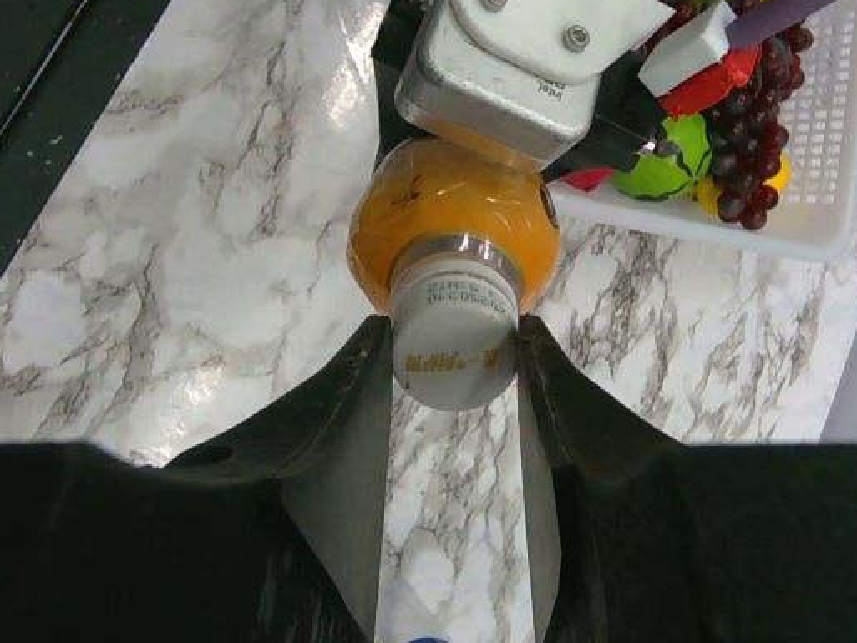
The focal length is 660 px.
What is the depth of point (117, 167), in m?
0.382
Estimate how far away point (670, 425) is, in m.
0.584
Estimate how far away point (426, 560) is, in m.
0.479
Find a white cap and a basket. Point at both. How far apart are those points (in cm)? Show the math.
White cap: at (455, 313), depth ≈ 13.7 cm
Basket: at (826, 116), depth ≈ 54.5 cm
Offset across the image ≈ 31.7 cm
Depth offset = 54.5 - 13.7 = 40.8 cm
Total distance = sqrt(offset across the image^2 + depth offset^2) = sqrt(31.7^2 + 40.8^2) = 51.7 cm
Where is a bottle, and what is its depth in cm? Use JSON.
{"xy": [455, 237], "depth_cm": 15.8}
